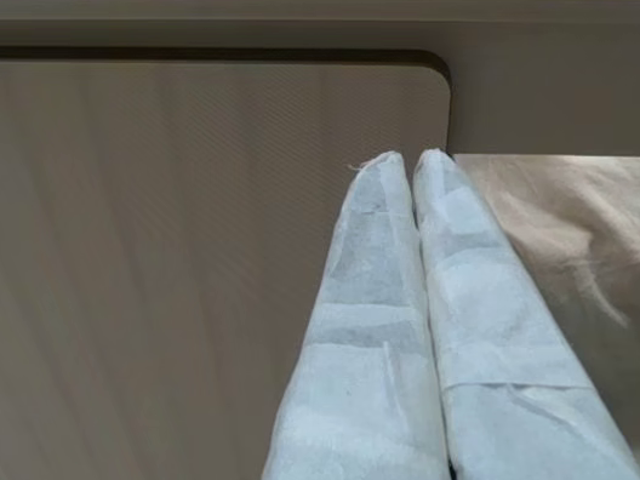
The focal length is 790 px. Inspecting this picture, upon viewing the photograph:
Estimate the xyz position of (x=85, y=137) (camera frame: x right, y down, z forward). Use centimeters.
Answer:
(-13.5, -6.0, 45.8)

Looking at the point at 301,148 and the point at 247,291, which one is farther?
the point at 247,291

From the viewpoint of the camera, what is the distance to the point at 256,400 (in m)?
0.64

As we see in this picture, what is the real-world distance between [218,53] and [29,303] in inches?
10.26

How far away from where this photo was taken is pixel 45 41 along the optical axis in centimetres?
42.7

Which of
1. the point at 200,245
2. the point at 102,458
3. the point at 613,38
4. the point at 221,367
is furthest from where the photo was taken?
the point at 102,458

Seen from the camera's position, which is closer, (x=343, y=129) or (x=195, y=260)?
(x=343, y=129)

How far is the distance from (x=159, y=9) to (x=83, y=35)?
0.05m

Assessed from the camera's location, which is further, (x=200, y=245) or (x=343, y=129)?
(x=200, y=245)

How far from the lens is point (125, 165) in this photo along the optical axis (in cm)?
47.1

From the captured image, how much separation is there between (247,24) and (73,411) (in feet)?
1.32

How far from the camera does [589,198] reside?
2.341ft

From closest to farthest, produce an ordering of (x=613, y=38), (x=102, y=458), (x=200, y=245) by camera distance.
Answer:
(x=613, y=38)
(x=200, y=245)
(x=102, y=458)

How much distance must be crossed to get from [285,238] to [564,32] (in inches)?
8.22

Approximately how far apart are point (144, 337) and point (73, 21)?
0.26 metres

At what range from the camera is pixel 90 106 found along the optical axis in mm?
441

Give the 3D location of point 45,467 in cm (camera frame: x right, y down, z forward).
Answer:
(-25.5, 21.1, 74.6)

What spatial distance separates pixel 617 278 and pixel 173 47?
464mm

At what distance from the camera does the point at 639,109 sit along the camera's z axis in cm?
43.0

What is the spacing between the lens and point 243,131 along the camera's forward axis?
0.45 metres

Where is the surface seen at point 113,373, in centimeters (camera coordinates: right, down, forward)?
(-16.1, 10.4, 62.6)

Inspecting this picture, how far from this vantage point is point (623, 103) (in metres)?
0.43

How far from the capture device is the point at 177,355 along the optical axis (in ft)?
1.97
